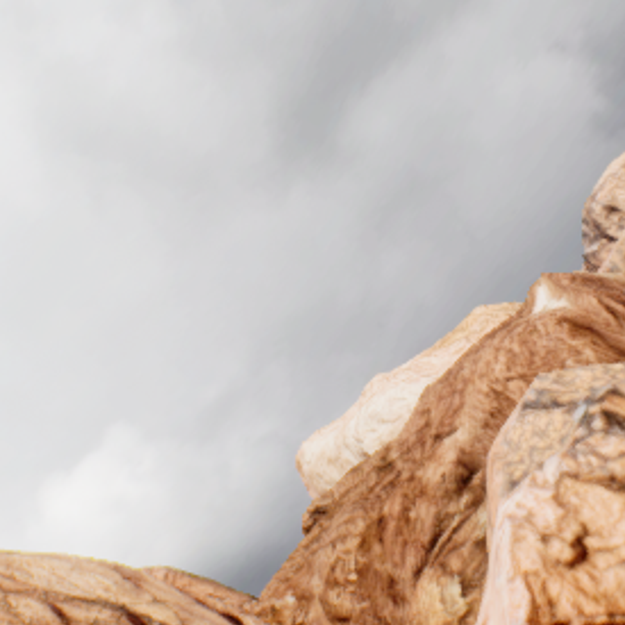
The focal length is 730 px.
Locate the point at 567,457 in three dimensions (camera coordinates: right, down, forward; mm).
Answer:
(5053, 2781, 14070)

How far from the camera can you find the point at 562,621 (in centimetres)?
1137

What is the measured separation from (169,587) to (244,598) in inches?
107

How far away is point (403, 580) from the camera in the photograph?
19778mm

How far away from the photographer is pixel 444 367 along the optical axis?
35.3m

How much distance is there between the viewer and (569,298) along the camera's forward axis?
2250 centimetres

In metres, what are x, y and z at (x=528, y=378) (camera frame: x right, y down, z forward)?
(6.33, 1.82, 20.65)

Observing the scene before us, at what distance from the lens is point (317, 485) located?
4115cm

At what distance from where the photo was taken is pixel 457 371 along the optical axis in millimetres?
24058

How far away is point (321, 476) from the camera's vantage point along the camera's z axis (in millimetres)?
40236

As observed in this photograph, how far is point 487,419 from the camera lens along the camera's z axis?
20.5 meters

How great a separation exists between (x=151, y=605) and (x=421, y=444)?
28.7 feet

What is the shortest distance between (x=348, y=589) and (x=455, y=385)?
22.3 ft

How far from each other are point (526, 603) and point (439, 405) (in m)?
11.6

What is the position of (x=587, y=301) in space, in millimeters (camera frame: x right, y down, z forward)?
(8777, -425, 22155)

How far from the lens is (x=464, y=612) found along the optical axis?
16.3 m

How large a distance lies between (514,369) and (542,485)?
283 inches
